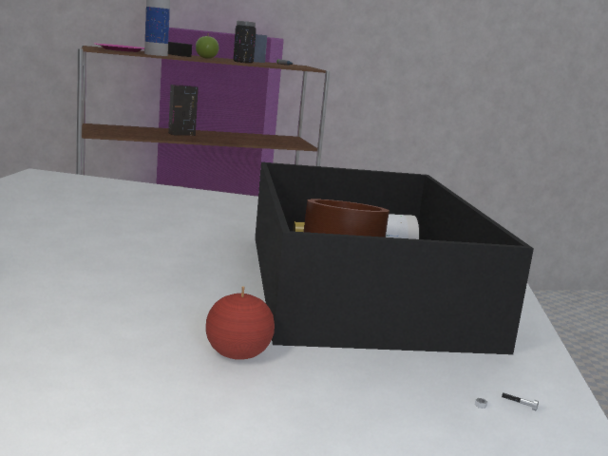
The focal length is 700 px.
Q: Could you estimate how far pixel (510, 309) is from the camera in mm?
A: 732 mm
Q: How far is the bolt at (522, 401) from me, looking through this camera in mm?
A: 636 mm
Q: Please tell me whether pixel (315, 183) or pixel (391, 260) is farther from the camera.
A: pixel (315, 183)
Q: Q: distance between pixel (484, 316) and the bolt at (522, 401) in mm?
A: 116 mm
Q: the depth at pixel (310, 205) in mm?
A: 758 mm
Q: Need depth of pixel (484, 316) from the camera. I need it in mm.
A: 731 mm
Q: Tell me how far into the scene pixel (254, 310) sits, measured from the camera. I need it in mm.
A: 652 mm
